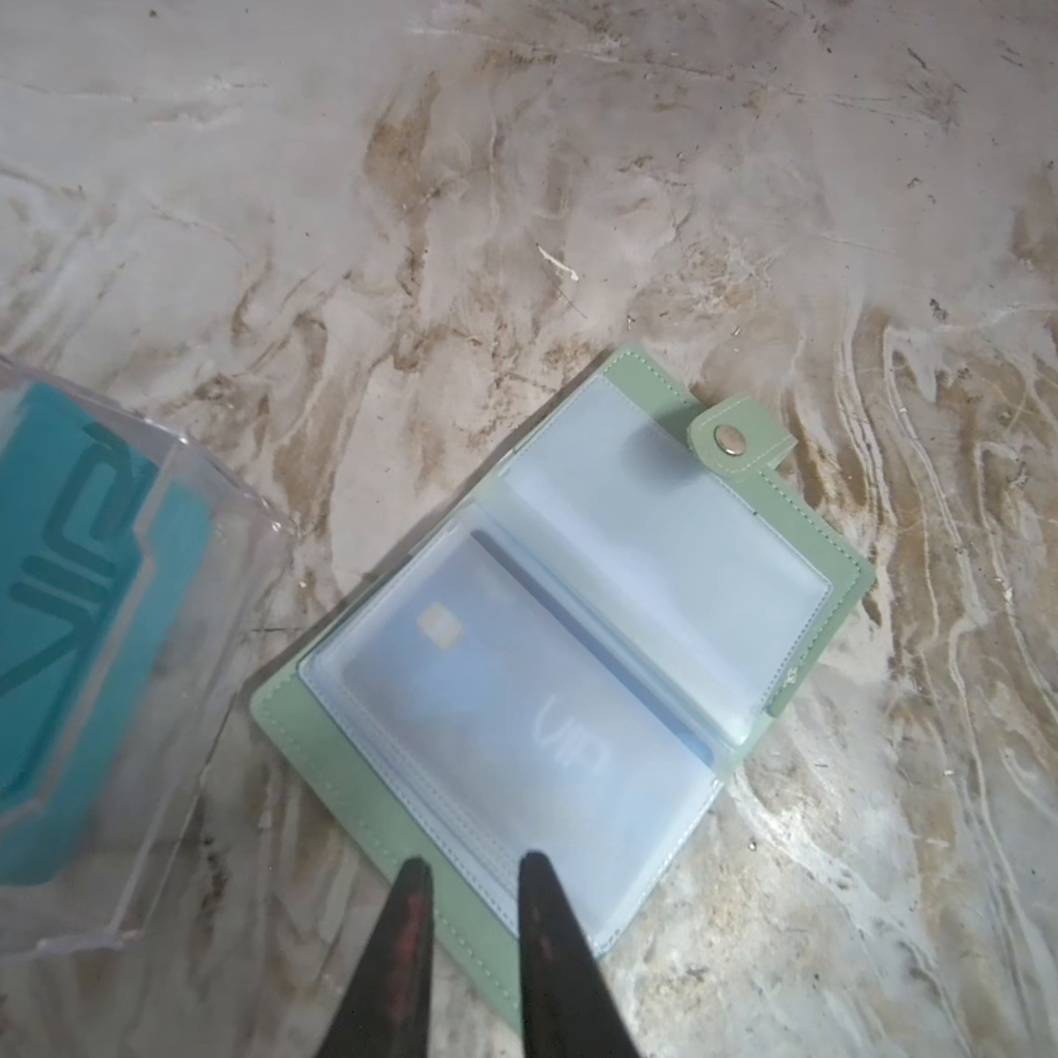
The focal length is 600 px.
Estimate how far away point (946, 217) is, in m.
0.238
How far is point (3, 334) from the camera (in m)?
0.184
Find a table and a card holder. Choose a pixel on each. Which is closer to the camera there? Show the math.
Table: at (830, 230), depth ≈ 23.0 cm
Card holder: at (562, 642), depth ≈ 16.0 cm
Comparison: 16.0 < 23.0
Closer to the camera: card holder
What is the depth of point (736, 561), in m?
0.178
